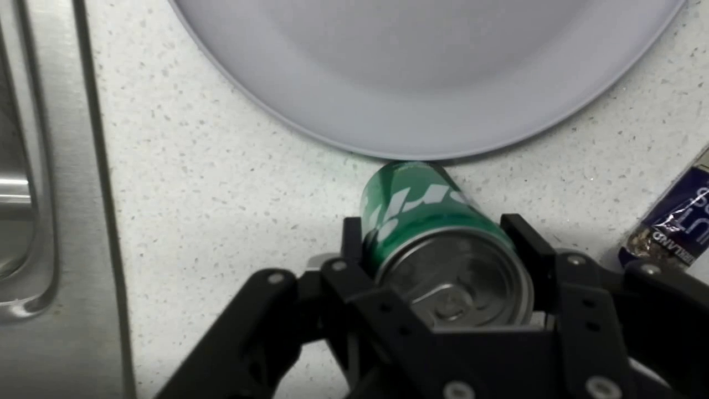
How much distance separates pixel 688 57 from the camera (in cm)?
20.9

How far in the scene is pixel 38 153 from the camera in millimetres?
222

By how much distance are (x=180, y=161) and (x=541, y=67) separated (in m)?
0.199

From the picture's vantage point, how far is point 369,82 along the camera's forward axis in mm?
209

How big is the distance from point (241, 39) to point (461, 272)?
153 millimetres

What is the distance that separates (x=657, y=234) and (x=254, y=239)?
227mm

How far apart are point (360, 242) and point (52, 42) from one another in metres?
0.195

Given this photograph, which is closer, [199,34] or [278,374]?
[278,374]

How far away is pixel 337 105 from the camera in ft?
0.688

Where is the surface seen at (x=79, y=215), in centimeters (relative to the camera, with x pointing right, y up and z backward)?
(-15.9, -0.9, -23.3)

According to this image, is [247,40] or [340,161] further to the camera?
[340,161]

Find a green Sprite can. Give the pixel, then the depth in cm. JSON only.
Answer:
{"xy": [418, 201], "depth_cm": 15.6}

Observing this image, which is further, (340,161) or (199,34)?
(340,161)

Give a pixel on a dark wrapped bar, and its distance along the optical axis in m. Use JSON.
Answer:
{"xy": [673, 215], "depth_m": 0.222}

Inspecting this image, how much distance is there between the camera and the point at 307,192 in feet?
0.759

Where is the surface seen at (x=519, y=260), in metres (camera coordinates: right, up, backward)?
(0.055, -0.021, -0.138)

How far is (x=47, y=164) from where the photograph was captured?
0.224m

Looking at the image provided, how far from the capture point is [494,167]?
0.739ft

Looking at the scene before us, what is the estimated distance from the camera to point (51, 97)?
214 millimetres
